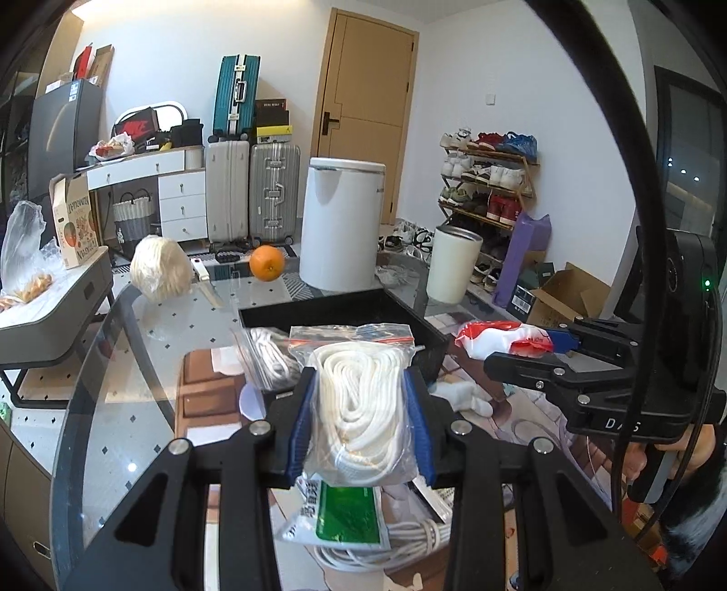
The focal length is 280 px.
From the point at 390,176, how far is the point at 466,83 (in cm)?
121.6

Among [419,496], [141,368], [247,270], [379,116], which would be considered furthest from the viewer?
[379,116]

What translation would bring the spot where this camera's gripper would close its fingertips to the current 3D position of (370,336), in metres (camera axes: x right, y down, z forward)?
(0.005, -0.014, 0.041)

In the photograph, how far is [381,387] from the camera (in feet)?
0.392

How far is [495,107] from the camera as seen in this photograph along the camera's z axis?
1.454 m

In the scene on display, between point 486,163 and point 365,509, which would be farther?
point 486,163

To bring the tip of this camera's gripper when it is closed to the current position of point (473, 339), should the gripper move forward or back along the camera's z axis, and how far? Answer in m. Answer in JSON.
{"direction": "forward", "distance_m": 0.046}

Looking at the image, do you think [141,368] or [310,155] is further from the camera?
[310,155]

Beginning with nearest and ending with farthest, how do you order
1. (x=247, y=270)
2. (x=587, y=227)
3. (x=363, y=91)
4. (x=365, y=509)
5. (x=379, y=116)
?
(x=365, y=509), (x=247, y=270), (x=587, y=227), (x=363, y=91), (x=379, y=116)

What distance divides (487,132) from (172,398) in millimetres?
2188

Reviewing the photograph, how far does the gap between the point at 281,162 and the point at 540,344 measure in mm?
1893

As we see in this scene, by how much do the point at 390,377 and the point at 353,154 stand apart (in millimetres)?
2584

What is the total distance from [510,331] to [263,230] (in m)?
1.931

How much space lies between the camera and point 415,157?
234.9cm

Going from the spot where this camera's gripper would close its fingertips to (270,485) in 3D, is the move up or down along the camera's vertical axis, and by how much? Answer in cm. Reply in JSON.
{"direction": "down", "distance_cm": 1.9}

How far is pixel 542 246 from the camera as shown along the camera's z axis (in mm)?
1373

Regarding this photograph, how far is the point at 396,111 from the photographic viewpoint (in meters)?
2.212

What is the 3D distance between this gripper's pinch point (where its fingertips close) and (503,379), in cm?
9.0

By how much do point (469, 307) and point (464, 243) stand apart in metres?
0.133

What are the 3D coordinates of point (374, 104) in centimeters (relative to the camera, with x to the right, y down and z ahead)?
(11.0, -181.8, 210.0)

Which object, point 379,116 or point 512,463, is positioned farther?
point 379,116

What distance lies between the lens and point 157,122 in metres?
1.331

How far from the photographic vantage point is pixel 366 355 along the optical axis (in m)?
0.139

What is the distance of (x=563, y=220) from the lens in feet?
4.174

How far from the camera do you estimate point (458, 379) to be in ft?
1.034

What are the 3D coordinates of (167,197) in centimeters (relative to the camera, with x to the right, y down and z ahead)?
(-128.7, -69.0, 142.6)

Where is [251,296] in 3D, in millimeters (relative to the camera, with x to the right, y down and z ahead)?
(-182, -10, 436)
